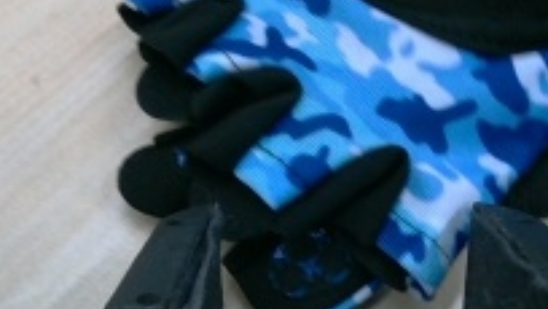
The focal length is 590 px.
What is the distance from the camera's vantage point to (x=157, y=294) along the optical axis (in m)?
0.068

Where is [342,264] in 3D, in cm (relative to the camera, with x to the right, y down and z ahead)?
(1.3, 2.1, 10.7)

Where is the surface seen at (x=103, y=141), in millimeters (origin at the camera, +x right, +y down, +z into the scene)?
(-37, -3, 129)

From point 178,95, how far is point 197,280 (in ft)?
0.194

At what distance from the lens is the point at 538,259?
0.072 m

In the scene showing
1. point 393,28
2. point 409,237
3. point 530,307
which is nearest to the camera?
point 530,307

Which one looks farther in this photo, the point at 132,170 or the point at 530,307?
the point at 132,170

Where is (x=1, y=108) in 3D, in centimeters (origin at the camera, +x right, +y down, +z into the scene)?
(-6.0, -1.0, 13.2)

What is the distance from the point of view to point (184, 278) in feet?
0.241

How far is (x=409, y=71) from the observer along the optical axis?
0.114 meters

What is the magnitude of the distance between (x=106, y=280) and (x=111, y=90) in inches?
1.81

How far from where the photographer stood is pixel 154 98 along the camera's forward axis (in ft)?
0.432

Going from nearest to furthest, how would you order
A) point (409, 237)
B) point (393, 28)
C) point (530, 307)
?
point (530, 307)
point (409, 237)
point (393, 28)

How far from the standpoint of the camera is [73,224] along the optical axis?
11.9 cm

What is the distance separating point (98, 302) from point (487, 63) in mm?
88

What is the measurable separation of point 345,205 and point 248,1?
0.163 feet

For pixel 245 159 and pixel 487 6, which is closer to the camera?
pixel 245 159

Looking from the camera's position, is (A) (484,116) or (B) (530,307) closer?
(B) (530,307)

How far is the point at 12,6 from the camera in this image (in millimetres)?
148

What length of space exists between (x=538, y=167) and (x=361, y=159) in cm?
4.6

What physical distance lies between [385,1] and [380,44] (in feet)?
0.038

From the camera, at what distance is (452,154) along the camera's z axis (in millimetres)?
107

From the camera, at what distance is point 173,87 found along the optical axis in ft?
0.424
